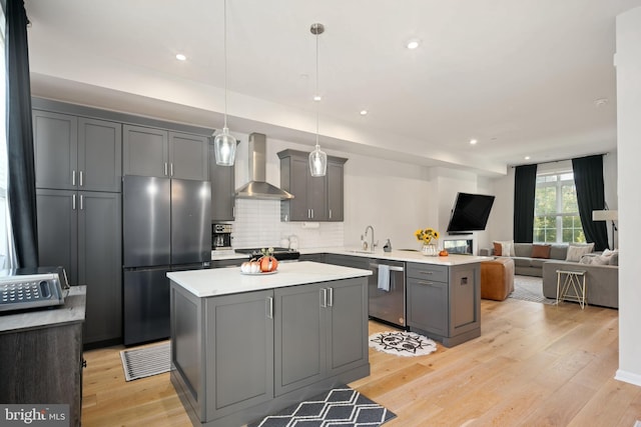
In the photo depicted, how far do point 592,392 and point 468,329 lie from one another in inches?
50.0

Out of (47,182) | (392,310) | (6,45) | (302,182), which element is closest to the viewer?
(6,45)

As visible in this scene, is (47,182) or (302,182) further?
(302,182)

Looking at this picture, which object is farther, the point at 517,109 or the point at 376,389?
the point at 517,109

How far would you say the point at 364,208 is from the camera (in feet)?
21.1

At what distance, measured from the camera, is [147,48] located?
3082 mm

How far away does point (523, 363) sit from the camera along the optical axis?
3107 millimetres

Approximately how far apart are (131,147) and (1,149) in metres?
1.37

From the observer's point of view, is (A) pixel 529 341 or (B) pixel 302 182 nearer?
(A) pixel 529 341

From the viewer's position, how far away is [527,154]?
301 inches

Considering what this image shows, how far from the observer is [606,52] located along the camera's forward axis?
3.16 meters

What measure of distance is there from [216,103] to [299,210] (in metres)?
1.99

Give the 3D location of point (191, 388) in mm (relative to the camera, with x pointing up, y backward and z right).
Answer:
(-1175, -2240, -863)

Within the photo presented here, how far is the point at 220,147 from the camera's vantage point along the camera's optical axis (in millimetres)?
2410

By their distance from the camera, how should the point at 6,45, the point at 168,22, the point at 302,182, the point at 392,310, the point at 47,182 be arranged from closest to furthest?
1. the point at 6,45
2. the point at 168,22
3. the point at 47,182
4. the point at 392,310
5. the point at 302,182

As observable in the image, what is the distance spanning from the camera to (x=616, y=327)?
13.5 feet

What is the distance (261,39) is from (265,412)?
2966mm

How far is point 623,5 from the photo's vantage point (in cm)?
250

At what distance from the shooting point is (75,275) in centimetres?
334

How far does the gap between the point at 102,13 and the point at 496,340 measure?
4.84m

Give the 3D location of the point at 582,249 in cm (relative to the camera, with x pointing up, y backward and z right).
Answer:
(-79, -729, 571)

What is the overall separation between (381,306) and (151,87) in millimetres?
3704

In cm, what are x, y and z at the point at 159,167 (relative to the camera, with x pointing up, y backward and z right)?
(53, -381, -183)
